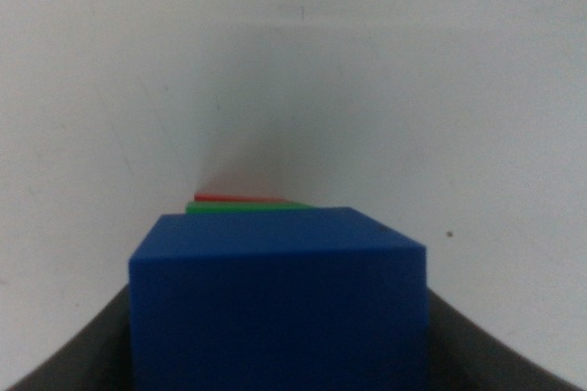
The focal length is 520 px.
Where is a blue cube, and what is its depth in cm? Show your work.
Pixel: (280, 293)
Opposite edges: (131, 299), (426, 299)
Size in pixels = 426 − 131 = 295 px
True size ≈ 5.6 cm
Depth = focal length × true size ÷ size in pixels = 520 × 5.6 ÷ 295 = 9.9 cm
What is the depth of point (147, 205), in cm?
28.4
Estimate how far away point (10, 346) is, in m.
0.28
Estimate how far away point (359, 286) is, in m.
0.10
